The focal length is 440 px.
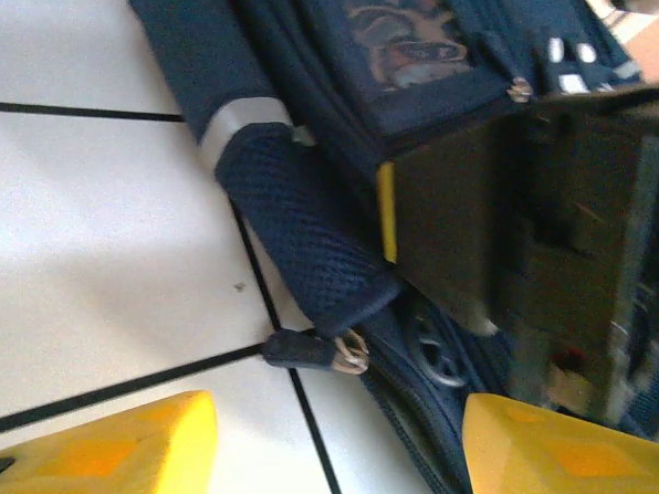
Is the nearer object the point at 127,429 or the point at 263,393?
the point at 127,429

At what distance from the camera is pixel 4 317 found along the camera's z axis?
118 mm

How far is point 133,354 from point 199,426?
5.9 centimetres

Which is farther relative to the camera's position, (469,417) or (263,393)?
(263,393)

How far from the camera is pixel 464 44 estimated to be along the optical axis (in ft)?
0.767

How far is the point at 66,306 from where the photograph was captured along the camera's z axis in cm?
12.7

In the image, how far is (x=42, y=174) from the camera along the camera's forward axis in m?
0.141

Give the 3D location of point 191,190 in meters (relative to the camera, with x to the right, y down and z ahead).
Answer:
(-0.053, -0.022, 0.168)

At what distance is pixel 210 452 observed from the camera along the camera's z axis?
0.295 feet

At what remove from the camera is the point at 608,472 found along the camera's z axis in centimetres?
6.7

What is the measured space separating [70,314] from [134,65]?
10.9cm

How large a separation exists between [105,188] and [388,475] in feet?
0.469

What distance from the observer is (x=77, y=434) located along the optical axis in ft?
0.229

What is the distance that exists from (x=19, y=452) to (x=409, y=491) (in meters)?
0.134

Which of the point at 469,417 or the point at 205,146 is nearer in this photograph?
the point at 469,417

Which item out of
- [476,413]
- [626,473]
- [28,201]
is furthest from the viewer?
[28,201]

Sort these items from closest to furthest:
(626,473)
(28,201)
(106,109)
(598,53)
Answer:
(626,473) < (28,201) < (106,109) < (598,53)

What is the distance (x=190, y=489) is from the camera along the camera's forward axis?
0.078 metres

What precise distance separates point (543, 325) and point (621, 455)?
2.8cm

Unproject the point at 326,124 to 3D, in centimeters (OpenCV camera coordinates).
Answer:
(-0.1, -4.6, 16.4)

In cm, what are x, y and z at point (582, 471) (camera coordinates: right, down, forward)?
(4.2, 3.7, 7.1)

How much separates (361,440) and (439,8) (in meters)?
0.221

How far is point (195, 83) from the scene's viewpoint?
150mm
